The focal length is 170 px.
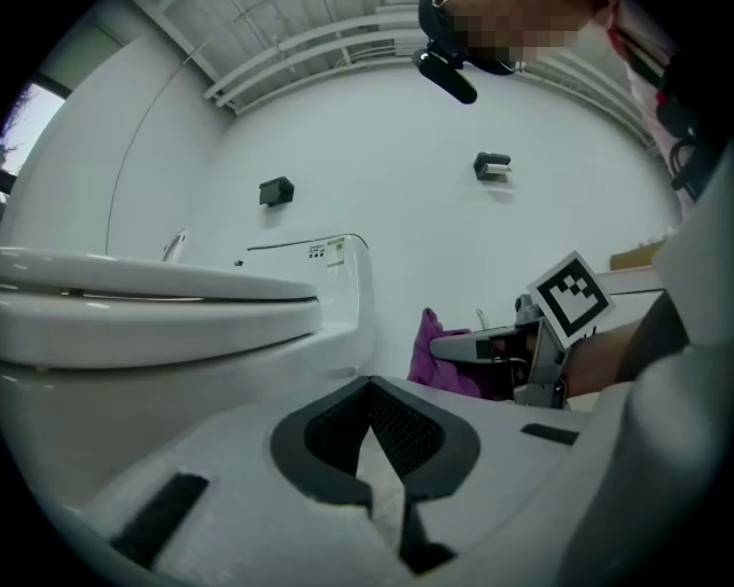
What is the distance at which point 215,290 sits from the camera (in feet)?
0.27

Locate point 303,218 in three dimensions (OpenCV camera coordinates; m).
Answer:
(-0.324, -0.376, 0.816)

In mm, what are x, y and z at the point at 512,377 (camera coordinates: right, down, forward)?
(159, 94, 144)

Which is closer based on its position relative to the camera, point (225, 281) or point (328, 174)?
point (225, 281)

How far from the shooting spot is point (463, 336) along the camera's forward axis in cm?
17.4

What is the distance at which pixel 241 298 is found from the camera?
10.0 cm

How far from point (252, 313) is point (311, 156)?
3.774ft

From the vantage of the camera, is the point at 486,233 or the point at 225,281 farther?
the point at 486,233

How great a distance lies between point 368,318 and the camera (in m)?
0.41

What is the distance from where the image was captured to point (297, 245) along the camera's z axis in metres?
0.45

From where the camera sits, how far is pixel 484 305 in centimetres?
61.9

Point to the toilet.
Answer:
[149,310]

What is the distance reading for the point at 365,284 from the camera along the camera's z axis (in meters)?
0.41

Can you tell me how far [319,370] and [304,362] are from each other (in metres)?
0.04

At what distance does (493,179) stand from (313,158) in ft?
3.25

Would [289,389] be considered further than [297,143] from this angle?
No

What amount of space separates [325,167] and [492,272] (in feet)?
3.24

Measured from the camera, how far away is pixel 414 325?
2.191 feet
